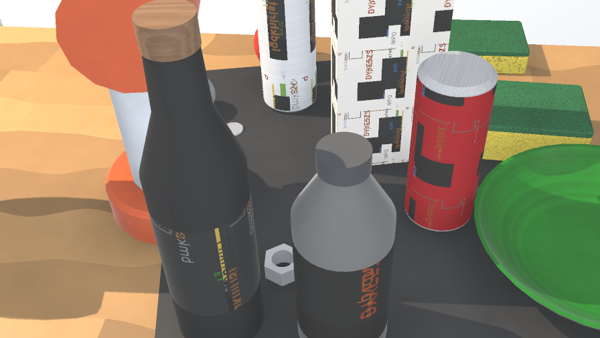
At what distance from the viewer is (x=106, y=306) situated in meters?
0.461

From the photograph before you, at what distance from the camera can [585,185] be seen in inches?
20.43

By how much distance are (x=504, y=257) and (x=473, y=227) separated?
51mm

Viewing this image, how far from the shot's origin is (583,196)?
51.6cm

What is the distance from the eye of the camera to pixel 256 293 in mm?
419

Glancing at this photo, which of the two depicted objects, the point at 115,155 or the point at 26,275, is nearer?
the point at 26,275

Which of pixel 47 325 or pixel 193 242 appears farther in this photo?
pixel 47 325

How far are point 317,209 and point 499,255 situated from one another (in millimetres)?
173

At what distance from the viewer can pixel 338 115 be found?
52.5cm

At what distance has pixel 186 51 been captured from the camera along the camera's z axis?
300 millimetres

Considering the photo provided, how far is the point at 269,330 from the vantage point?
440 mm

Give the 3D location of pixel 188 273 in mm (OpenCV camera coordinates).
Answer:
(-65, 61, 377)

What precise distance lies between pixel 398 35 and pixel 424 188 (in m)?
0.116

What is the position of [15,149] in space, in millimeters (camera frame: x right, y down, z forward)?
(-265, -18, 603)

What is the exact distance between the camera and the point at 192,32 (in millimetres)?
299

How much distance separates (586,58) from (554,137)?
196mm

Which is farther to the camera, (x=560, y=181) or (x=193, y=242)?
(x=560, y=181)
